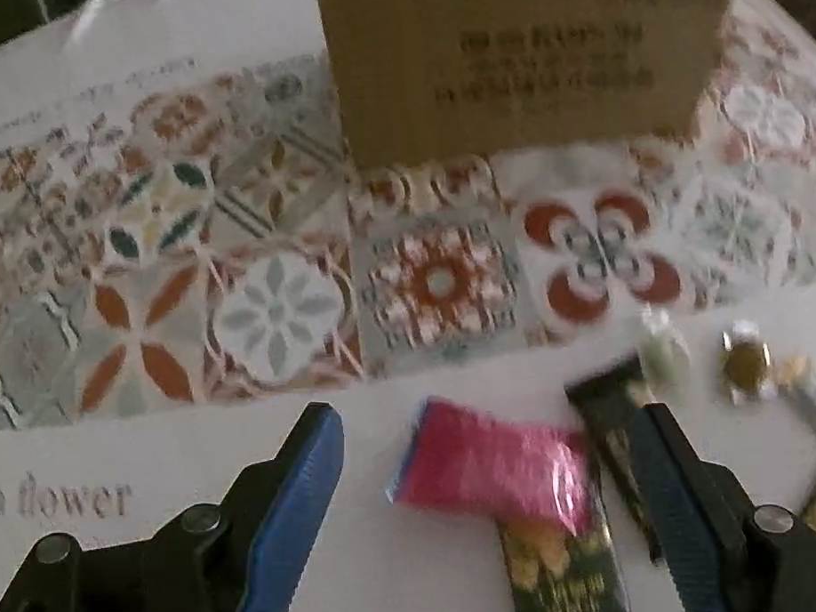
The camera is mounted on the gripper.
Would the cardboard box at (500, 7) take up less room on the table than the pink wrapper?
no
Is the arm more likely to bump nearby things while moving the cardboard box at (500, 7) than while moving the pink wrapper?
yes
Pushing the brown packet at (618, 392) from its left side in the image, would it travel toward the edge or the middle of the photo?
the edge
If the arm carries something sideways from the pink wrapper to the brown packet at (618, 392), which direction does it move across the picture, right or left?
right
